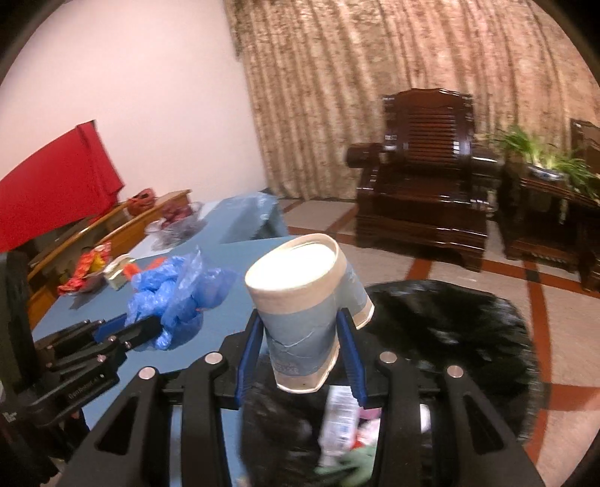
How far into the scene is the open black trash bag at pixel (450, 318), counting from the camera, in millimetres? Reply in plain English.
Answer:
The distance between the lens and the open black trash bag at pixel (450, 318) is 271 millimetres.
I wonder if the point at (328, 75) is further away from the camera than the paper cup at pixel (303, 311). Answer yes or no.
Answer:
Yes
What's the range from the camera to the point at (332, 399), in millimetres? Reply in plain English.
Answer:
The point at (332, 399) has a depth from the camera of 290 millimetres.
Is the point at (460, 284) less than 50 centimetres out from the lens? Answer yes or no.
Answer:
No
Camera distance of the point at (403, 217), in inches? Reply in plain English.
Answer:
The distance between the lens and the point at (403, 217) is 44.9 inches.
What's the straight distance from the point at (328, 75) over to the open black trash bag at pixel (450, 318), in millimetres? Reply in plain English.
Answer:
The Euclidean distance from the point at (328, 75) to the open black trash bag at pixel (450, 318) measures 2220 millimetres.
